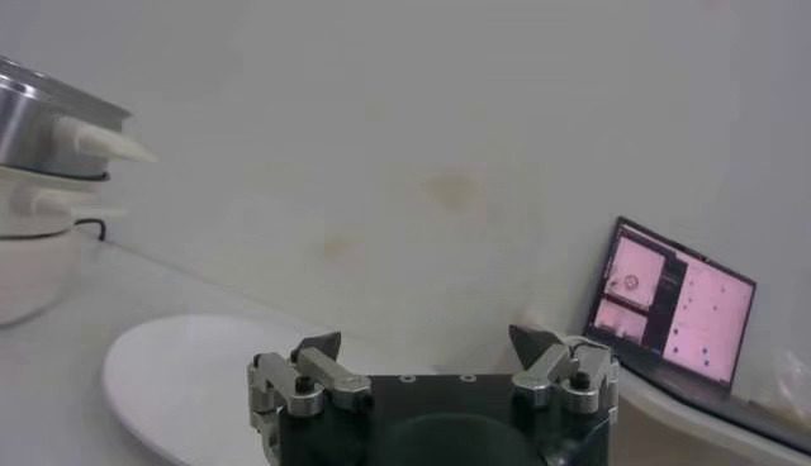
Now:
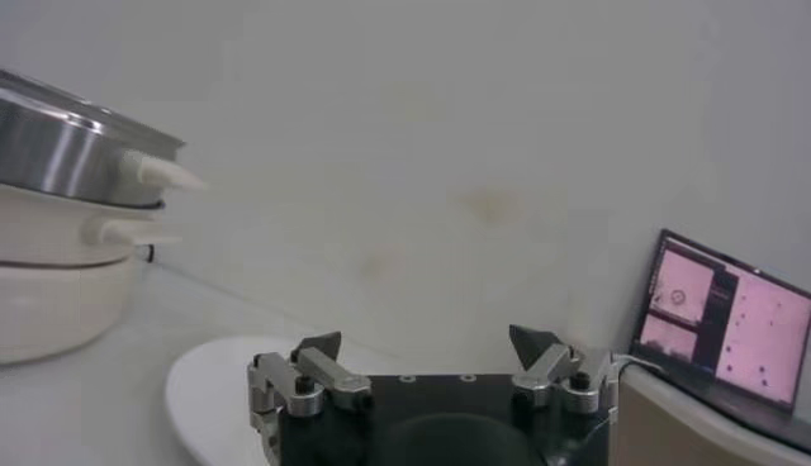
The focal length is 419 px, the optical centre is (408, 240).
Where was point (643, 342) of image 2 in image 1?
[597, 325]
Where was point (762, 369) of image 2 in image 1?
[705, 350]
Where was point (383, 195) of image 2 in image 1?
[346, 177]
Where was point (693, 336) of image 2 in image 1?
[644, 319]
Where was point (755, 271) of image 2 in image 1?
[705, 259]
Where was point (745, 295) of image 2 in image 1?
[693, 281]
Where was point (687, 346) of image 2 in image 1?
[638, 329]
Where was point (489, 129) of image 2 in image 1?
[454, 114]
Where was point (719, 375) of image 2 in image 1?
[665, 356]
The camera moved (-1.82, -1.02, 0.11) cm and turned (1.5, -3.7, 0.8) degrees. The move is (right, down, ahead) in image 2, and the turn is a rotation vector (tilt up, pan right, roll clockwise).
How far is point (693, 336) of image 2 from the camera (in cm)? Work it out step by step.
Same point in image 1: (644, 319)
Lens distortion: small
Without the rotation = (644, 319) rotated by (-1.5, 3.7, -0.8) degrees = (684, 330)
Shift in x = 684 - 693 = -9 px, too small to triangulate
Depth ~ 76.7 cm
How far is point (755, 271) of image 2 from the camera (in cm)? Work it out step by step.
Same point in image 1: (705, 259)
Lens distortion: small
Without the rotation = (705, 259) rotated by (-1.5, 3.7, -0.8) degrees = (748, 267)
Shift in x = 748 - 755 = -7 px, too small to triangulate
Depth ~ 80.8 cm
